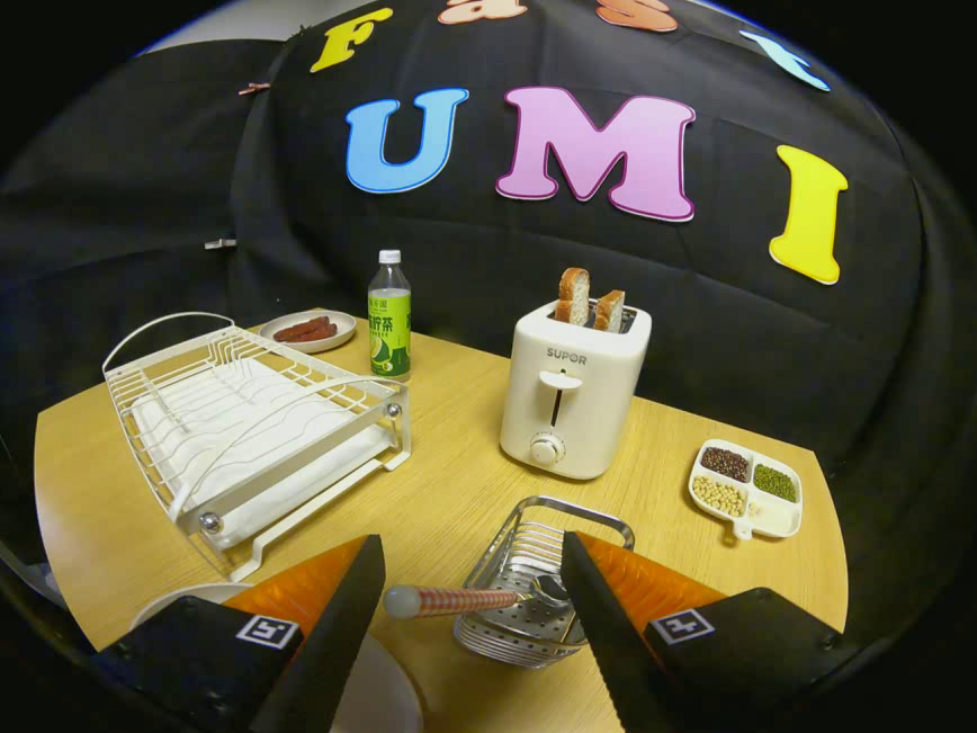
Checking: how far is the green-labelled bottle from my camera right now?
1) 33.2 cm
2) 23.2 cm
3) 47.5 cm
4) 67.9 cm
3
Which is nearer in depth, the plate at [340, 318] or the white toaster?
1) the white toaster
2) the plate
1
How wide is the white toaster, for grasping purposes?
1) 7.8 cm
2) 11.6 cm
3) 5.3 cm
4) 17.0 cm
2
